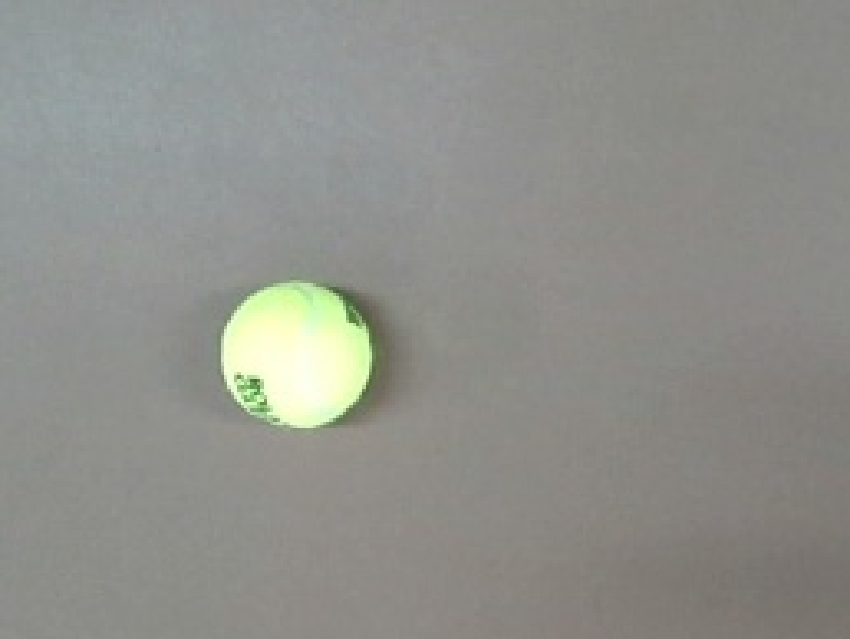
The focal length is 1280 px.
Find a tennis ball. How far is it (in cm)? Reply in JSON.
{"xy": [294, 340], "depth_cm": 56.8}
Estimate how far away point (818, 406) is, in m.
0.636
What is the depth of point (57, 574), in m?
0.648
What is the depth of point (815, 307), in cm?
62.6
